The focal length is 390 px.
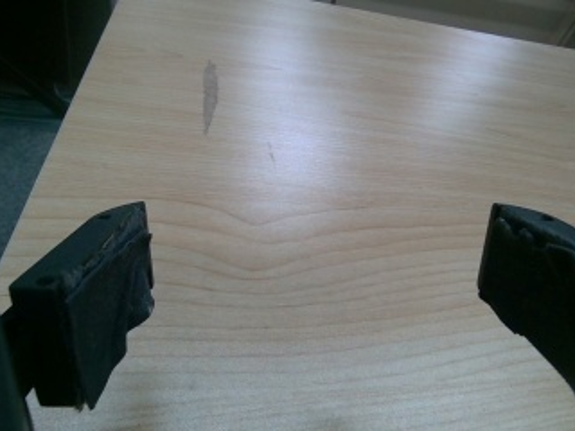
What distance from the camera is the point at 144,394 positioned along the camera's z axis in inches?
4.41

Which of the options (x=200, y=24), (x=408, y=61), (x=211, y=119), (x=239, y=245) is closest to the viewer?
(x=239, y=245)

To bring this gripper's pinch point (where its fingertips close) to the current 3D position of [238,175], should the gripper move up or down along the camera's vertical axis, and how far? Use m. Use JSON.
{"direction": "up", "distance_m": 0.026}

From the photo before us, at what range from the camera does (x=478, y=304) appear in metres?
0.17

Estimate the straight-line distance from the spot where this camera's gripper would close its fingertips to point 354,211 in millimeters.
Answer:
84

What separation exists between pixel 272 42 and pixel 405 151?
0.528 ft

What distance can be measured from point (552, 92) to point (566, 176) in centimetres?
17.2

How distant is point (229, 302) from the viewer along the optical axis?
0.14 m

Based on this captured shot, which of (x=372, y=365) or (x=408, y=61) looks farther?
(x=408, y=61)

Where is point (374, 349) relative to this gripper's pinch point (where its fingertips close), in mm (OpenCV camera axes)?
(24, 41, 27)

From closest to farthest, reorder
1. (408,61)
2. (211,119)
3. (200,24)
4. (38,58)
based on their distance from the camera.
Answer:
(211,119), (200,24), (408,61), (38,58)

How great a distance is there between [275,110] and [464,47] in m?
0.31

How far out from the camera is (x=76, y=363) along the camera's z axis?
6.6 cm

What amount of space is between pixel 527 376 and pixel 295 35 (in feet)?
1.03

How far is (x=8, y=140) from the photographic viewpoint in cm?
120.7

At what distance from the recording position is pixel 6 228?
976 mm

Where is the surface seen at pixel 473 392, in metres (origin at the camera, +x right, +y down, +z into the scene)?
(0.064, 0.061, 0.136)

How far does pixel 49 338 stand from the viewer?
0.06 meters

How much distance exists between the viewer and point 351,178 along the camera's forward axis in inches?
8.30

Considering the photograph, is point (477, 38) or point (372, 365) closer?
point (372, 365)

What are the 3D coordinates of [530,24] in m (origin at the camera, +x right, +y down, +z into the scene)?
(0.988, -0.779, 1.600)

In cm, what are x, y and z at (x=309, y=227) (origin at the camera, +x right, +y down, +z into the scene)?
(1.0, 0.5, 17.7)

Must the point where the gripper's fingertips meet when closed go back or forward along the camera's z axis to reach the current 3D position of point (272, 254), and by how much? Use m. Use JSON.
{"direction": "forward", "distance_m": 0.048}

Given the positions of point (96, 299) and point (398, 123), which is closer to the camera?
point (96, 299)

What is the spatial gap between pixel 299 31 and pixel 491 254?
322 millimetres

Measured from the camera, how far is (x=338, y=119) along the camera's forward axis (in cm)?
25.5

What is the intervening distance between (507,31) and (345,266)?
73.45 inches
